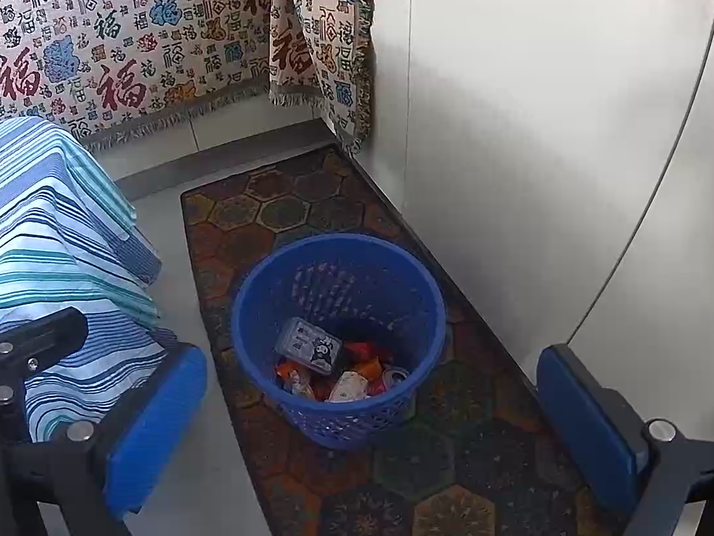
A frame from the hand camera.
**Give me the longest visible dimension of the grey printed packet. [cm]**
9.3 centimeters.

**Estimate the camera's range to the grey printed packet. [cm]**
55.5 centimeters.

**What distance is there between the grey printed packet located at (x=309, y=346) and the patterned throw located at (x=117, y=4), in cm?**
76.9 centimeters.

